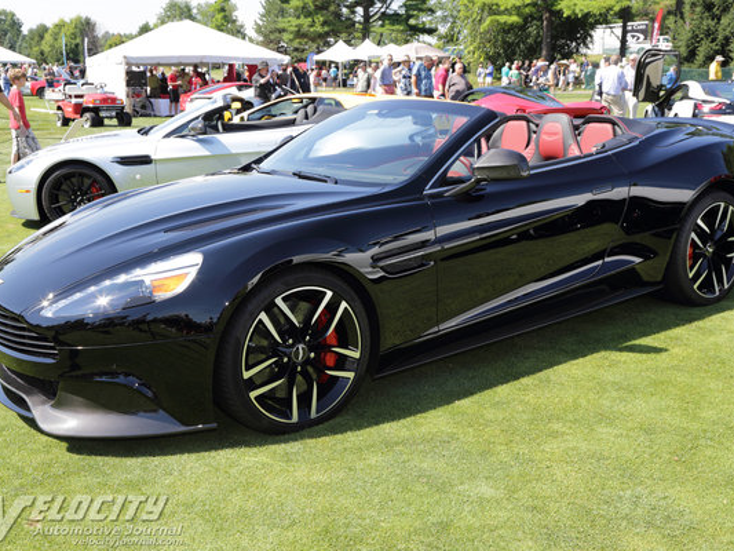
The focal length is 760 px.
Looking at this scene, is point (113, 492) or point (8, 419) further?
point (8, 419)

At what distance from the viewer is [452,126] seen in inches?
155

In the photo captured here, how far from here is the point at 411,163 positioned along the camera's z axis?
3.76m

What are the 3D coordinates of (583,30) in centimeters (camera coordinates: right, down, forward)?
(1523, -1722, 5326)

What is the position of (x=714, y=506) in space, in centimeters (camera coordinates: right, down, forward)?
(120, 80, 262)

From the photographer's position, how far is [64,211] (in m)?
7.64

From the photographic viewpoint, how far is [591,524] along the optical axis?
252cm

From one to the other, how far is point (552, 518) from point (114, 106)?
66.8 feet

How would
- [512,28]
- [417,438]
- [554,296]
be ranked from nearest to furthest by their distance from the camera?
[417,438], [554,296], [512,28]

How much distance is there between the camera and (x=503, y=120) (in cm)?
404

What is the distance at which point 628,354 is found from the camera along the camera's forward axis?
13.4ft

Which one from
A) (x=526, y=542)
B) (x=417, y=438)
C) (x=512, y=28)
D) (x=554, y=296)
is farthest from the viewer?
(x=512, y=28)

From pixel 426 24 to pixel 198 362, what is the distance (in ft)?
234

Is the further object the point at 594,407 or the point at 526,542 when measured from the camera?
the point at 594,407

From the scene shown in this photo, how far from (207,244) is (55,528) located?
3.82 feet

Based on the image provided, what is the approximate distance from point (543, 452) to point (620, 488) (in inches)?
14.0

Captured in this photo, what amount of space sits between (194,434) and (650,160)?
3.01 metres

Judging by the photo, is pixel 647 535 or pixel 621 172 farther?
pixel 621 172

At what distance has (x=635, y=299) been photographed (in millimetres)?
5064

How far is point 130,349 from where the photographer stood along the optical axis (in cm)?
282

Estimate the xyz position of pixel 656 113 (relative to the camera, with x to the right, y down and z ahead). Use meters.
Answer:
(4.15, -2.32, 10.85)

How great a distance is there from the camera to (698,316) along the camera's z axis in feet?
15.4

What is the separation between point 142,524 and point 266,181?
1887mm
